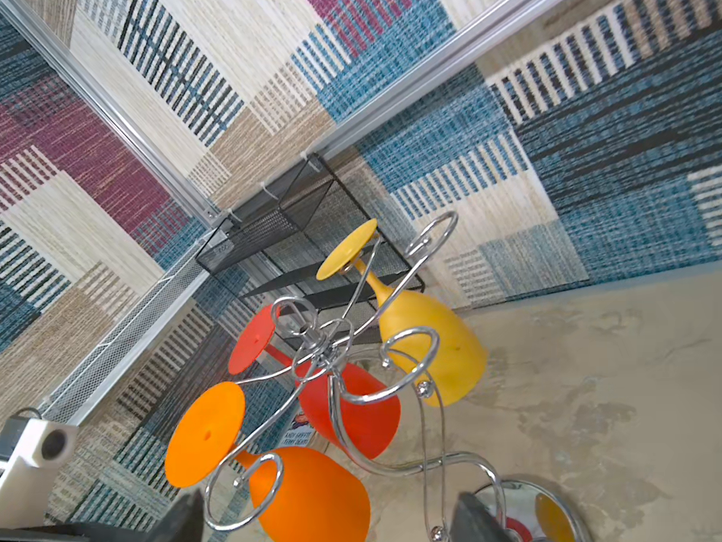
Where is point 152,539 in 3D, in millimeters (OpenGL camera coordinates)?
(-40, -48, -71)

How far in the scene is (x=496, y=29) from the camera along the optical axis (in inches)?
16.73

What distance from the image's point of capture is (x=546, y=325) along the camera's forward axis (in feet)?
2.024

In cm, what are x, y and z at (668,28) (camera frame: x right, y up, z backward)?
(30.4, 22.3, -44.0)

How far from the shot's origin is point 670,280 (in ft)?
1.795

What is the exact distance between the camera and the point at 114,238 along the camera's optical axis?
76.8 centimetres

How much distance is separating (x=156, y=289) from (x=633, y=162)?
803mm

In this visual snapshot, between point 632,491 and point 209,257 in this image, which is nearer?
point 632,491

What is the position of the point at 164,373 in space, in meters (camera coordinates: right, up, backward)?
(-0.407, -0.197, -0.782)

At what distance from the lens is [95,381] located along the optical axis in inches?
25.26

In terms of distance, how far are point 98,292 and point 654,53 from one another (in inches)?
34.98

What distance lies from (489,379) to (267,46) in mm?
557

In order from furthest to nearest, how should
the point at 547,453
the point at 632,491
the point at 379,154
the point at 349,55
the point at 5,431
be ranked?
the point at 379,154
the point at 349,55
the point at 547,453
the point at 632,491
the point at 5,431

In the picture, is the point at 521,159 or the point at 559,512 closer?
the point at 559,512

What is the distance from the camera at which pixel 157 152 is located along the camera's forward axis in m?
0.841

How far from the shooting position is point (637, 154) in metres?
0.519

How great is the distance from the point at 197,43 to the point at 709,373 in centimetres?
76.7

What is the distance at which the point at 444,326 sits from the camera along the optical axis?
38.4 cm

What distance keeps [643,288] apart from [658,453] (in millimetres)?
223

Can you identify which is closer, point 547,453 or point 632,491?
point 632,491

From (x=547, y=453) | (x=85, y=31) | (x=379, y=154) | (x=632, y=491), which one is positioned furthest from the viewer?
(x=85, y=31)

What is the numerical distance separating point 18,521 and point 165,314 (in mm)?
482

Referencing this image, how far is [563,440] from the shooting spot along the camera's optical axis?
47.9cm
